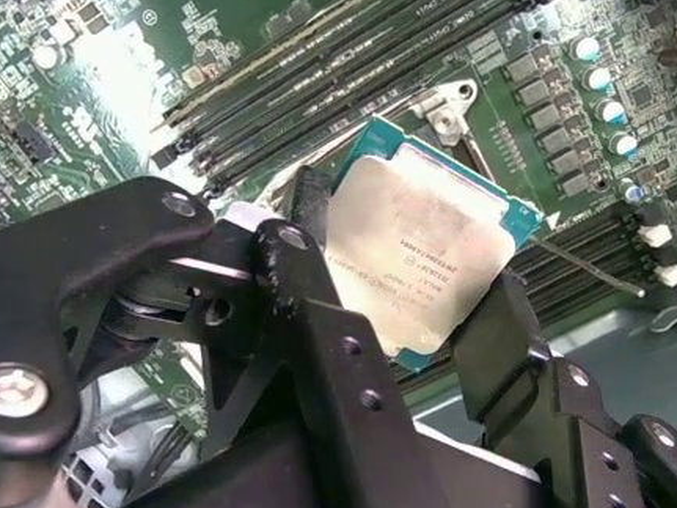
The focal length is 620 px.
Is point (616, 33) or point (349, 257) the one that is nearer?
point (349, 257)

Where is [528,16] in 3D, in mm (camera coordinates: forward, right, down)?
(230, 70, -87)

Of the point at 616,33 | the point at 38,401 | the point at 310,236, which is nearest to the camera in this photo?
the point at 38,401

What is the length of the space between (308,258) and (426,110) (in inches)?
5.93

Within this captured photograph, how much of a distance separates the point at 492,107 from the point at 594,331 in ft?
0.37

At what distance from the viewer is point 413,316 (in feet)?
0.49

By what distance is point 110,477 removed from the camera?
0.33m

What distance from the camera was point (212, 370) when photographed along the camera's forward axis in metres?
0.11

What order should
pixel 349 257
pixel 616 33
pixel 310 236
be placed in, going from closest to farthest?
1. pixel 310 236
2. pixel 349 257
3. pixel 616 33

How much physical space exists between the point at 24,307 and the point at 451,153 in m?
0.20

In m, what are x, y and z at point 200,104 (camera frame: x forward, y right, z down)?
(0.244, -0.053, -0.057)

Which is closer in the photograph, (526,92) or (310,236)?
(310,236)

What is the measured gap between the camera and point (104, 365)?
0.10m

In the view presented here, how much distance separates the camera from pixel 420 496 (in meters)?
0.07

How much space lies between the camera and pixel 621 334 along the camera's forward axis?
26.9cm

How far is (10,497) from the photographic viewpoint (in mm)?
59

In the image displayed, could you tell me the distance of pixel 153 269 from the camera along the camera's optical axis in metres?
0.10

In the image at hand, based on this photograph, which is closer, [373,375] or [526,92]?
[373,375]

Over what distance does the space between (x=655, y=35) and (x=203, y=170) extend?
18.1 cm

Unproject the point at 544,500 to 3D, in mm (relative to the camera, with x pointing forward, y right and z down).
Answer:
(86, 30, 35)

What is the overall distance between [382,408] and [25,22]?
0.742 feet

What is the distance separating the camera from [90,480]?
32.1cm

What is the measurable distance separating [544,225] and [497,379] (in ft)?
0.49
